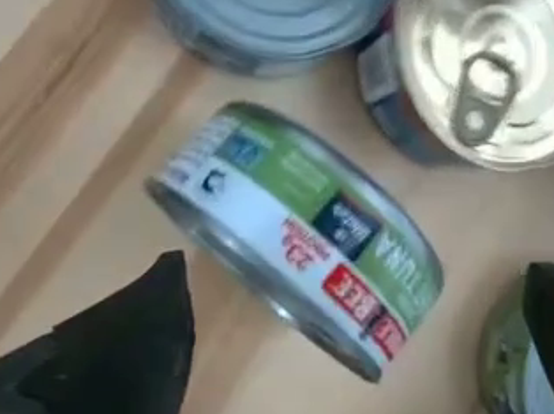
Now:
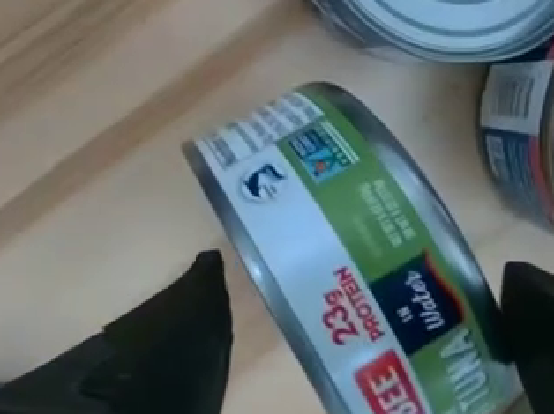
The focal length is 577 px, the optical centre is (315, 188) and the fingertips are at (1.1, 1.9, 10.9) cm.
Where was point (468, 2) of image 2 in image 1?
[314, 10]
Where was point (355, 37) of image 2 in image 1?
[242, 65]
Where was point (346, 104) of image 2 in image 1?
[252, 109]
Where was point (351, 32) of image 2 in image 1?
[238, 62]
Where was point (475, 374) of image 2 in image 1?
[406, 262]
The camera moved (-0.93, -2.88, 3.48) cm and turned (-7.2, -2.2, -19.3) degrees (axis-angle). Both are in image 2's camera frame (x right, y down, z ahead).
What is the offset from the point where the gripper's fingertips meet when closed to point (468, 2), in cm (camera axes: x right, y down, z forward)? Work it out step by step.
Same point in image 1: (314, 10)
Lens distortion: small
With the camera's turn undone = (314, 10) rotated by (7.2, 2.2, 19.3) degrees = (411, -58)
Disparity in y = -58 - 2 = -60 px
Pixels from centre = -58 - 188 = -246 px
Depth = (focal length × move down - pixels from centre × move ahead) / disparity = (577 × (-2.88) - (-246) × 3.48) / (-60) = (-1661.76 - (-856.08)) / (-60) = -805.68 / (-60) = 13.4 cm
Right of the camera = (x - centre x) × depth / focal length = (468 - 315) × 13.4 / 577 = 3.6 cm
Down from the camera = (y - centre y) × depth / focal length = (2 - 188) × 13.4 / 577 = -4.3 cm
Offset = (right, down, depth) - fingertips = (3.6, -4.3, 13.4) - (1.1, 1.9, 10.9) = (2.5, -6.2, 2.5) cm
Between the fingers? no
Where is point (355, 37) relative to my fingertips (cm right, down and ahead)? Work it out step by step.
Same point in image 1: (242, 65)
Lens distortion: small
With the camera's turn undone = (242, 65) rotated by (7.2, 2.2, 19.3) degrees = (320, -26)
Disparity in y = -26 - 37 = -63 px
Pixels from centre = -26 - 188 = -214 px
Depth = (focal length × move down - pixels from centre × move ahead) / disparity = (577 × (-2.88) - (-214) × 3.48) / (-63) = (-1661.76 - (-744.72)) / (-63) = -917.04 / (-63) = 14.6 cm
Right of the camera = (x - centre x) × depth / focal length = (355 - 315) × 14.6 / 577 = 1.0 cm
Down from the camera = (y - centre y) × depth / focal length = (37 - 188) × 14.6 / 577 = -3.8 cm
Offset = (right, down, depth) - fingertips = (1.0, -3.8, 14.6) - (1.1, 1.9, 10.9) = (-0.1, -5.7, 3.7) cm
Between the fingers? no
